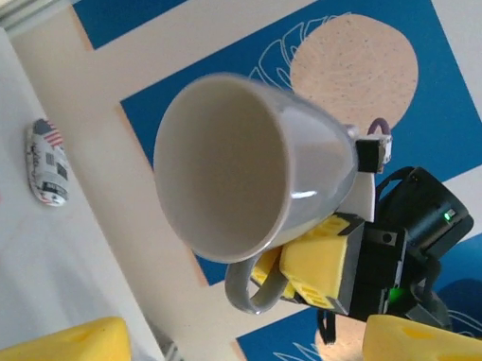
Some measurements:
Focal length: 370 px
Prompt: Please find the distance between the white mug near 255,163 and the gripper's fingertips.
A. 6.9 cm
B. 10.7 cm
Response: B. 10.7 cm

